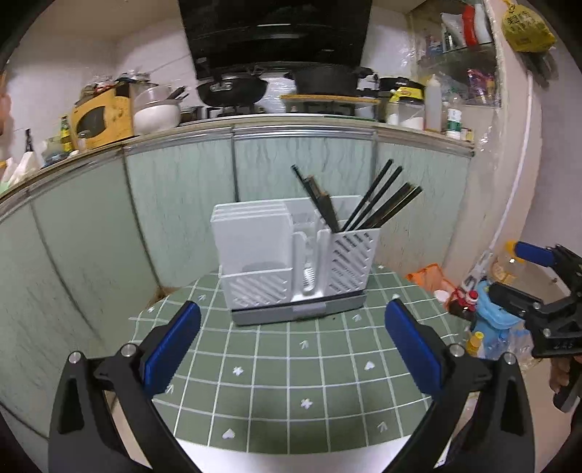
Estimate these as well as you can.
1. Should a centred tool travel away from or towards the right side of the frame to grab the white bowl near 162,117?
away from
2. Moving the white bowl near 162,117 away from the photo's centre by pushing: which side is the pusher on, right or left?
right
